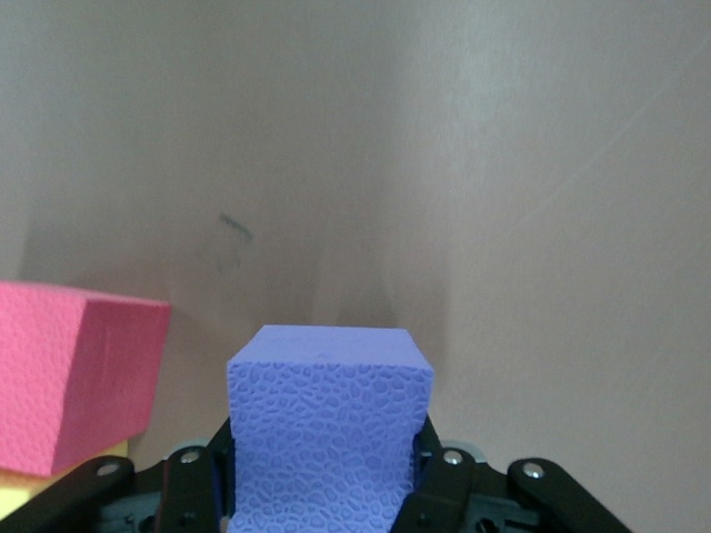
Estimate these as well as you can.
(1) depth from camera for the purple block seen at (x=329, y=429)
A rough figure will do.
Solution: About 5 in.
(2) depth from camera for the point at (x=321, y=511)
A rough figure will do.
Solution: About 5 in.
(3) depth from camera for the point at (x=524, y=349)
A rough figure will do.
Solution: About 8 in.
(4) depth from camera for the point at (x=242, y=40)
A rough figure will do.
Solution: About 9 in.
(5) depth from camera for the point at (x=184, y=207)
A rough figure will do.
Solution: About 8 in.
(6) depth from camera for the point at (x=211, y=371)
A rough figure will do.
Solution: About 8 in.
